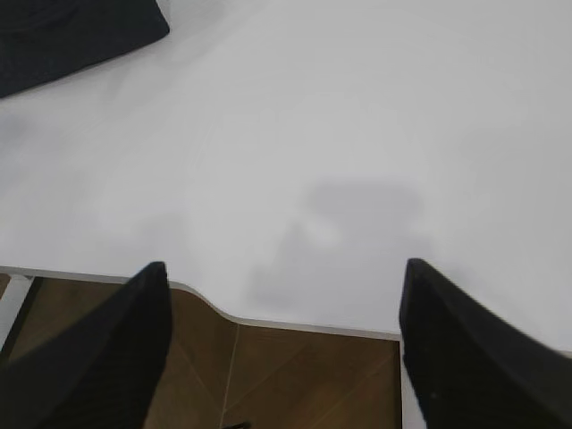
Input: How far into the scene is the curved notch seen at [210, 303], counting from the camera (cm)?
Output: Around 35.7 centimetres.
Input: What's the z-distance of point [73, 403] from the camera (cm)?
Output: Around 6.8 centimetres.
Input: Which is farther from the spot the photo was taken from, point [248, 262] or the lunch bag seen at [71, 30]?
Output: The lunch bag seen at [71, 30].
Input: Depth to point [246, 72], please. Use cm.
Output: Around 50.3 centimetres.
Input: Distance to point [11, 290] exceeds distance to point [520, 181] by how much (cm)?
Output: Around 76.0 centimetres.
